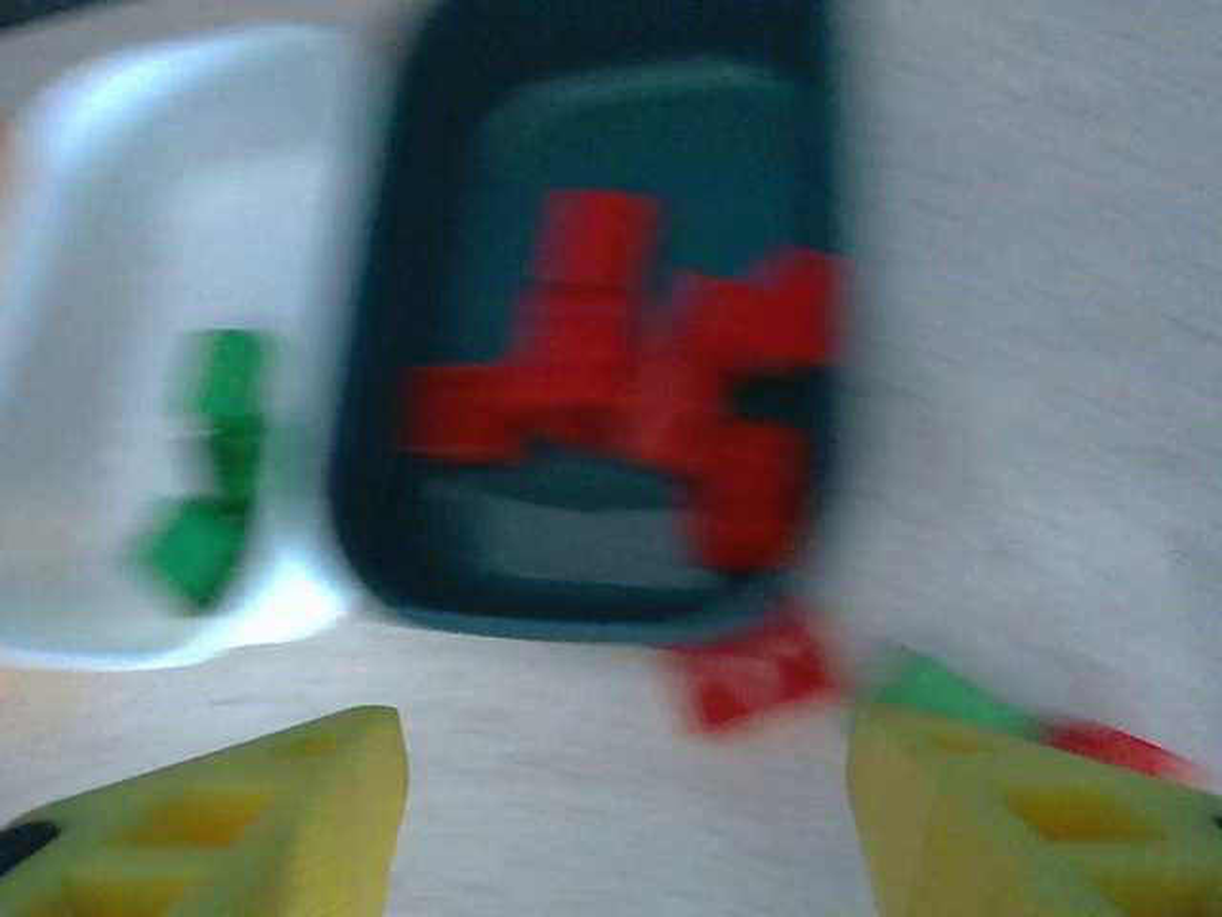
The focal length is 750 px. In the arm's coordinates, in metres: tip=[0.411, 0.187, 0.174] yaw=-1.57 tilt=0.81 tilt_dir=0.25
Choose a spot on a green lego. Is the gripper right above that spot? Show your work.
Green lego: pixel (193, 553)
Spot straight below the gripper: (747, 724)
Error right in the picture ≈ -0.196 m
Error up in the picture ≈ 0.061 m
Picture right, in the arm's axes = (cos(yaw), sin(yaw)) = (cos(-1.57), sin(-1.57)) = (0.001, -1.000)
Picture up, in the arm's axes = (-sin(yaw), cos(yaw)) = (1.000, 0.001)
Move = error right × picture right + error up × picture up = -0.196 × (0.001, -1.000) + 0.061 × (1.000, 0.001) = (0.061, 0.196) m
Target = tip + move = (0.411, 0.187) + (0.061, 0.196) = (0.472, 0.383) m
Distance to move = √(0.061² + 0.196²) = 0.205 m
Lined up (within 0.02 m)? 0.205 ≥ 0.02, so no
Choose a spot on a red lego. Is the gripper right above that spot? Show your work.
Red lego: pixel (600, 234)
Spot straight below the gripper: (747, 724)
Error right in the picture ≈ -0.042 m
Error up in the picture ≈ 0.174 m
Picture right, in the arm's axes = (cos(yaw), sin(yaw)) = (cos(-1.57), sin(-1.57)) = (0.001, -1.000)
Picture up, in the arm's axes = (-sin(yaw), cos(yaw)) = (1.000, 0.001)
Move = error right × picture right + error up × picture up = -0.042 × (0.001, -1.000) + 0.174 × (1.000, 0.001) = (0.174, 0.042) m
Target = tip + move = (0.411, 0.187) + (0.174, 0.042) = (0.585, 0.229) m
Distance to move = √(0.174² + 0.042²) = 0.179 m
Lined up (within 0.02 m)? 0.179 ≥ 0.02, so no
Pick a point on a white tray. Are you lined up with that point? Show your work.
White tray: pixel (188, 172)
Spot straight below the gripper: (747, 724)
Error right in the picture ≈ -0.242 m
Error up in the picture ≈ 0.246 m
Picture right, in the arm's axes = (cos(yaw), sin(yaw)) = (cos(-1.57), sin(-1.57)) = (0.001, -1.000)
Picture up, in the arm's axes = (-sin(yaw), cos(yaw)) = (1.000, 0.001)
Move = error right × picture right + error up × picture up = -0.242 × (0.001, -1.000) + 0.246 × (1.000, 0.001) = (0.246, 0.242) m
Target = tip + move = (0.411, 0.187) + (0.246, 0.242) = (0.657, 0.429) m
Distance to move = √(0.246² + 0.242²) = 0.345 m
Lined up (within 0.02 m)? 0.345 ≥ 0.02, so no
